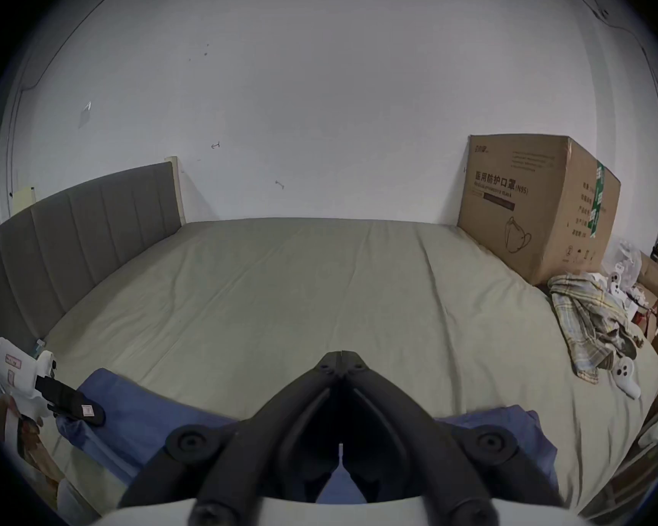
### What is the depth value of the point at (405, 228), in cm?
Approx. 91.0cm

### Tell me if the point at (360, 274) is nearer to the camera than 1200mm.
Yes

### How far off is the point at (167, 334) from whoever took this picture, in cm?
Approx. 33.5cm

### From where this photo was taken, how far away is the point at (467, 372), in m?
Approx. 0.269m

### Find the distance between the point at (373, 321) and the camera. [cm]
Approx. 39.4cm

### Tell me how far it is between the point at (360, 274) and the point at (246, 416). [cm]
Approx. 41.6cm

